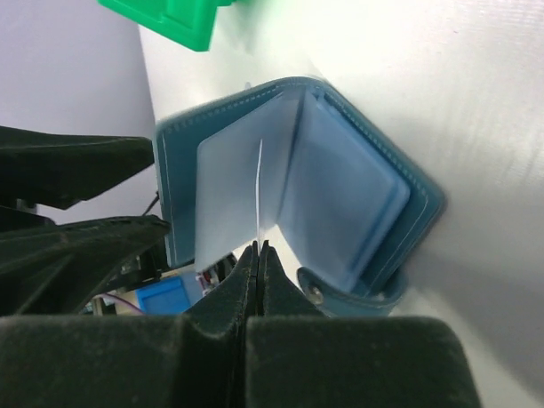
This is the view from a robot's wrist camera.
> How much distance separates the camera from the point at <436, 233>?
approx. 12.1 cm
> Of the point at <228, 127> and the point at <231, 282>, which sits deeper in the scene?
the point at <228, 127>
> Depth of the point at <46, 180> from the viewer?
approx. 16.0 cm
> Depth to the point at <488, 210>, please.
approx. 10.2 cm
> Now determine: the point at <466, 173> or the point at <67, 217>, which is farther from the camera?
the point at <67, 217>
> I need the actual distance from the point at <488, 210> to the point at <67, 217>, not the on-screen one.
approx. 78.5 cm
